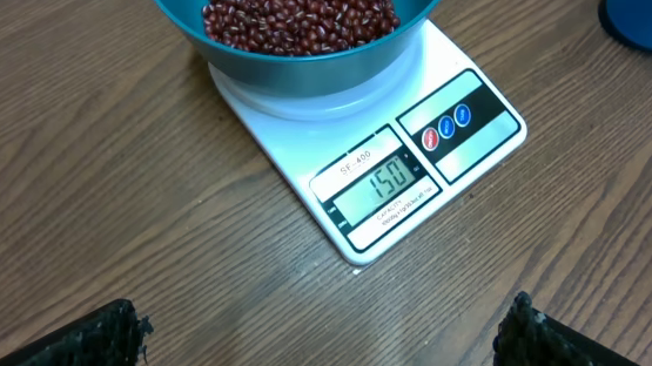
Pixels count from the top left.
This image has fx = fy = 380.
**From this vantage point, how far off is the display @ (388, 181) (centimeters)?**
24

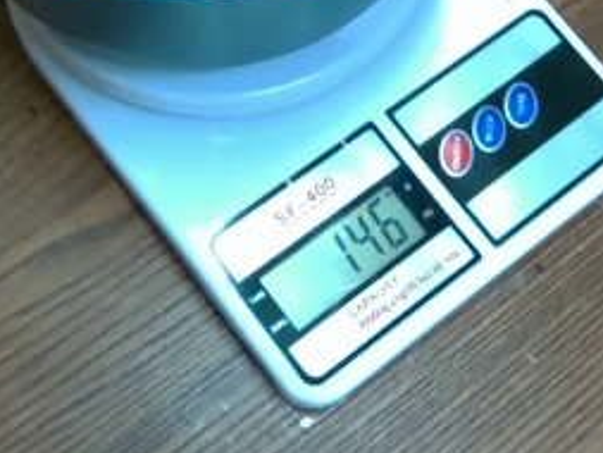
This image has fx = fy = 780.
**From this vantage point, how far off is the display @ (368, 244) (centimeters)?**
24

